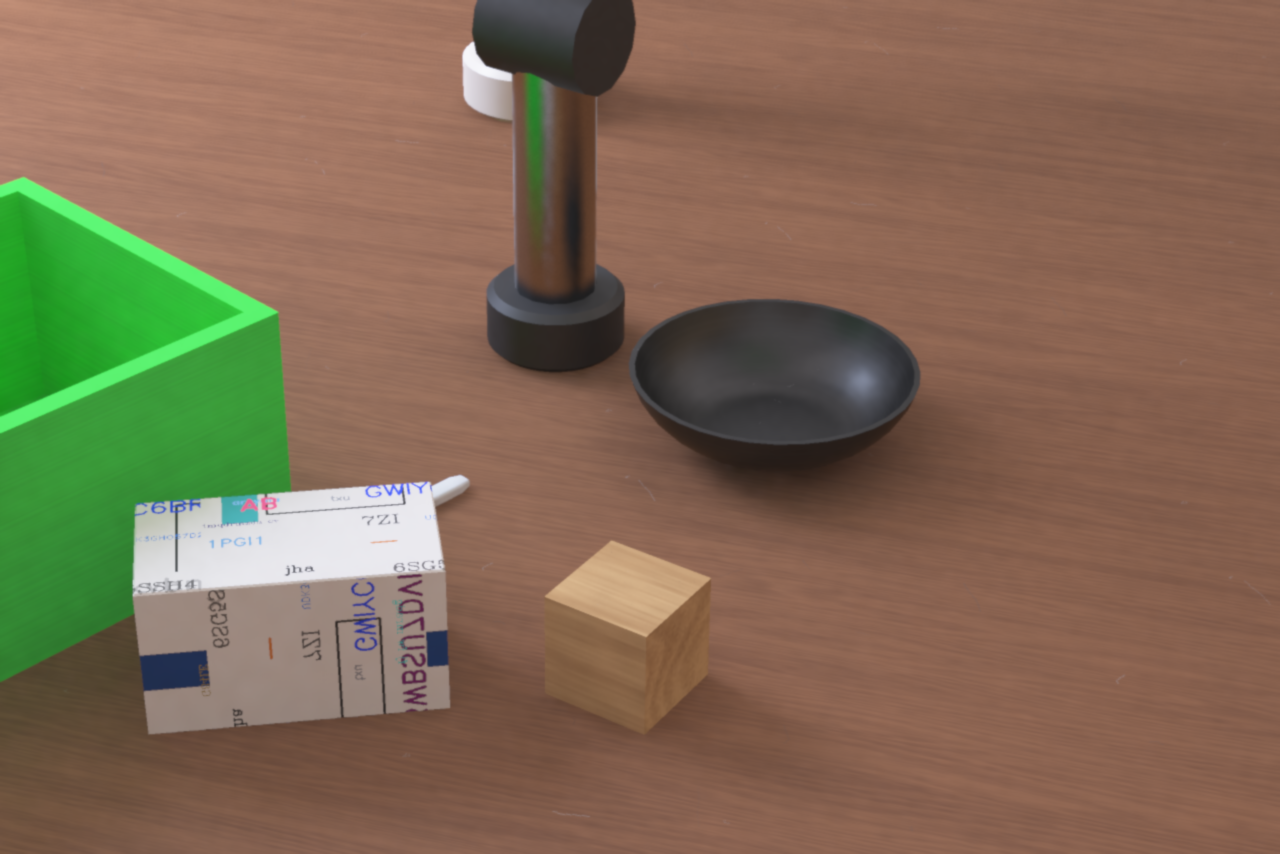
**The box @ (290,607) or the bowl @ (774,382): which one is nearer the camera?**
the box

**What's the distance to point (161,258) from the camera position?**
about 115.0 cm

**Checking: how far is the cube @ (627,636) from my camera right now?**
about 101.9 cm

**Do you think point (167,427) or point (622,197) is closer to the camera?**
point (167,427)

**Guess how far point (389,600) is from the lens.**
about 101.9 cm

